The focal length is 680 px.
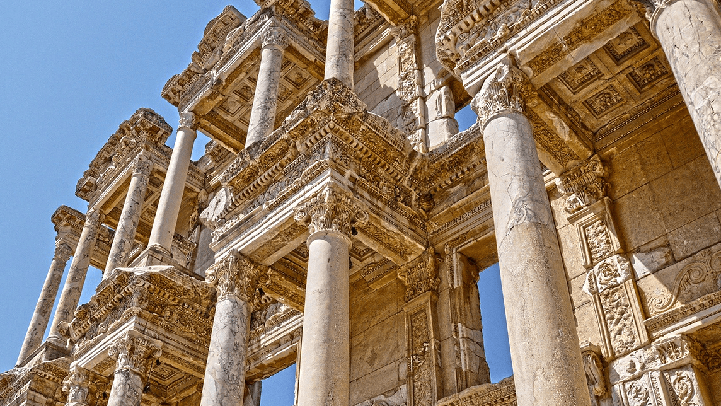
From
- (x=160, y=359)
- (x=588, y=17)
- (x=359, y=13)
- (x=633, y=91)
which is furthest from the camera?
(x=359, y=13)

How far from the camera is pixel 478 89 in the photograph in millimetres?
9736

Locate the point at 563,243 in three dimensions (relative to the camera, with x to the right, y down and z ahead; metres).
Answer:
(3.22, 0.64, 10.73)

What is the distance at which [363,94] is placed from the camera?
56.9 ft

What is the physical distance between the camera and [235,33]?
60.3 ft

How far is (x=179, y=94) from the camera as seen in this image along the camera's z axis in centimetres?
2044

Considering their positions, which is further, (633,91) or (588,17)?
(633,91)

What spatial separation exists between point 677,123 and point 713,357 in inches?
142

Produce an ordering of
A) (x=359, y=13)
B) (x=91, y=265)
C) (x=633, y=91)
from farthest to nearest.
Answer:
(x=91, y=265), (x=359, y=13), (x=633, y=91)

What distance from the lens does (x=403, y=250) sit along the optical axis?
12340mm

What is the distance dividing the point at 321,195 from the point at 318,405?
3496mm

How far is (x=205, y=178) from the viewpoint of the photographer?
2266cm

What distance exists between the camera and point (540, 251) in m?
7.70

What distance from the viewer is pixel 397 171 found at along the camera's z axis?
12.3 m

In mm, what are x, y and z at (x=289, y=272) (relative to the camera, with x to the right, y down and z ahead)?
(-1383, 1359, 13286)

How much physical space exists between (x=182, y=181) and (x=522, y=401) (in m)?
13.2

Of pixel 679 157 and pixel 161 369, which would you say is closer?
pixel 679 157

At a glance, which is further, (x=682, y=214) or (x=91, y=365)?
(x=91, y=365)

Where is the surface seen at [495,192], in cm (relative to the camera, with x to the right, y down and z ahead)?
(169, -13, 854)

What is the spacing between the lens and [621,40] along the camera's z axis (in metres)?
9.93

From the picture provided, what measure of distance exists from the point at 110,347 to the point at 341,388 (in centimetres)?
736

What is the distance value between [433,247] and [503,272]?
4691 millimetres

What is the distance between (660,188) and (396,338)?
5.12 m
